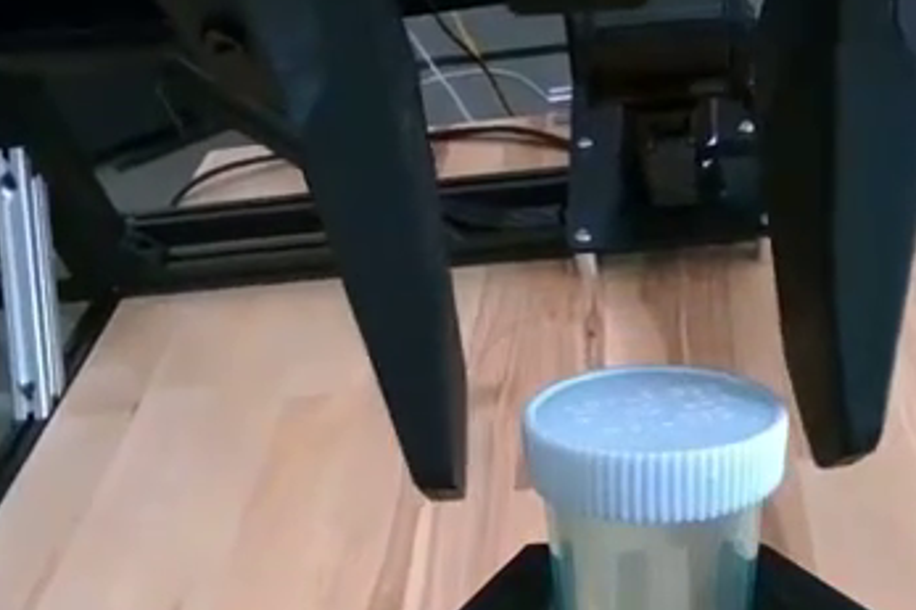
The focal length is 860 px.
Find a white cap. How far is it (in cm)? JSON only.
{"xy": [653, 442], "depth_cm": 8.2}
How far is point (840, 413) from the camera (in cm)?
9.5
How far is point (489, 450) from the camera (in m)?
0.422
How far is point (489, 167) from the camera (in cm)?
60.1
